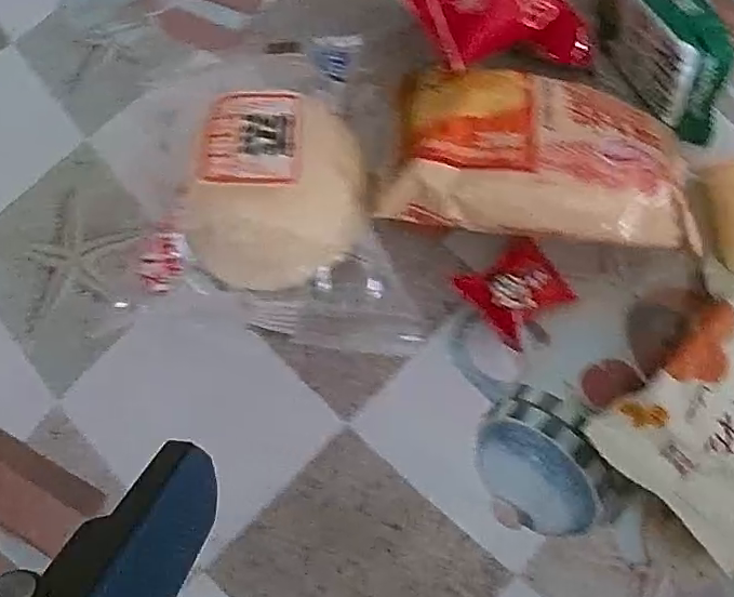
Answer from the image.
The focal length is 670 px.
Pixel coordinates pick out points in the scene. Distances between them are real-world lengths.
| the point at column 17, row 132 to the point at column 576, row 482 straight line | 8.9in |
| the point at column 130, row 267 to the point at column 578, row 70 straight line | 6.9in |
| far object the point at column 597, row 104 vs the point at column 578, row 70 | the point at column 578, row 70 |
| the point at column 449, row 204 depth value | 7.1in |
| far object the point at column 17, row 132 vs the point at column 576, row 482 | the point at column 17, row 132 |
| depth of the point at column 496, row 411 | 7.6in |
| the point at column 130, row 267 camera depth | 8.0in |
